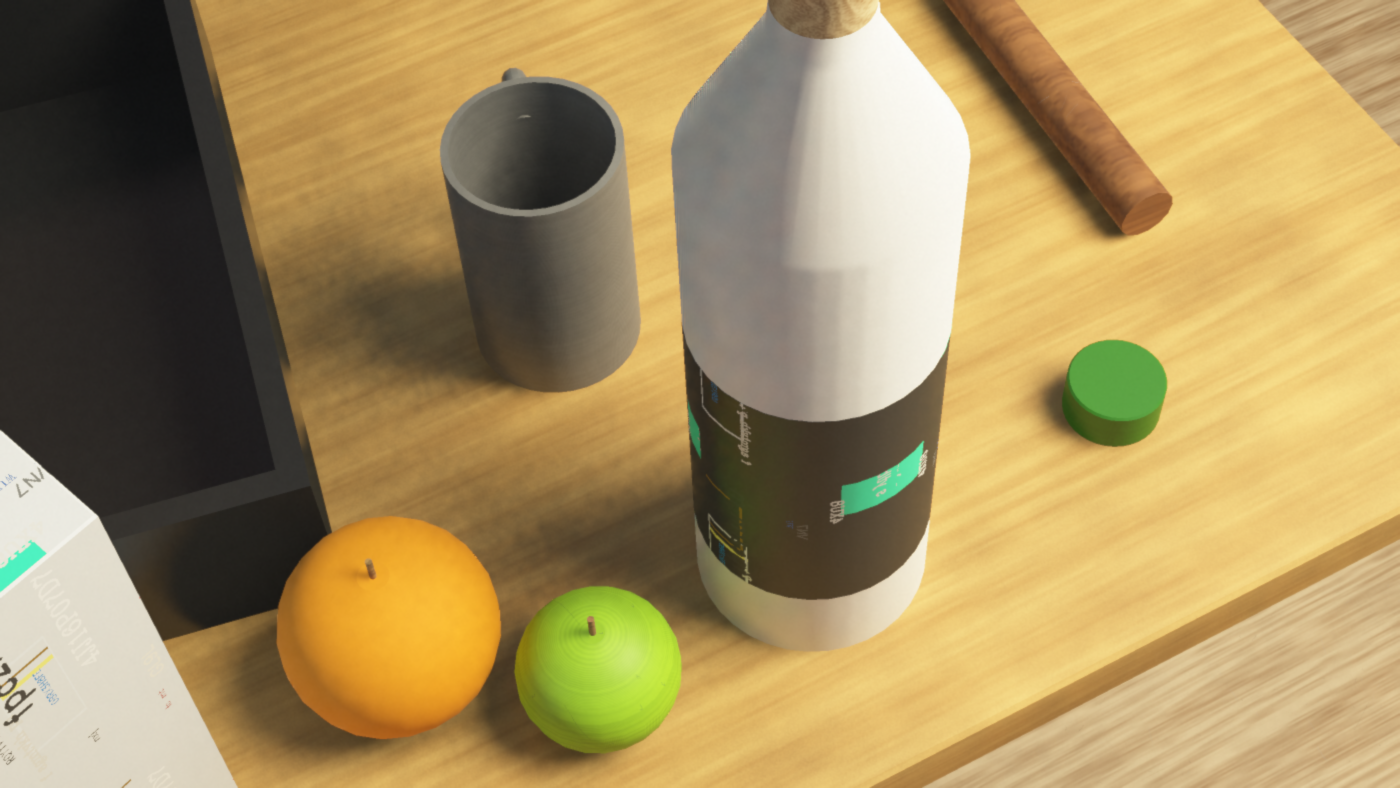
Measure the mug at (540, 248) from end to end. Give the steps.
Physical size ≈ 13.1 cm
Opposite edges: (525, 75), (554, 392)
Apparent size = √((554 - 525)² + (392 - 75)²) = 318 px
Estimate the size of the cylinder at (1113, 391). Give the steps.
Physical size ≈ 4.3 cm
Opposite edges: (1101, 444), (1126, 341)
Apparent size = √((1126 - 1101)² + (444 - 341)²) = 106 px
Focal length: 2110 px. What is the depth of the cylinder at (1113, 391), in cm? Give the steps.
Depth = focal length × physical size / apparent size = 2110 × 4.3 / 106 = 85.6 cm
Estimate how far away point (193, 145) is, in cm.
93.8
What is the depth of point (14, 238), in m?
0.911
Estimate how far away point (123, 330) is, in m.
0.881
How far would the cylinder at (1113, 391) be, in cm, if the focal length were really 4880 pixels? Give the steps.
Depth = focal length × physical size / apparent size = 4880 × 4.3 / 106 = 198.0 cm
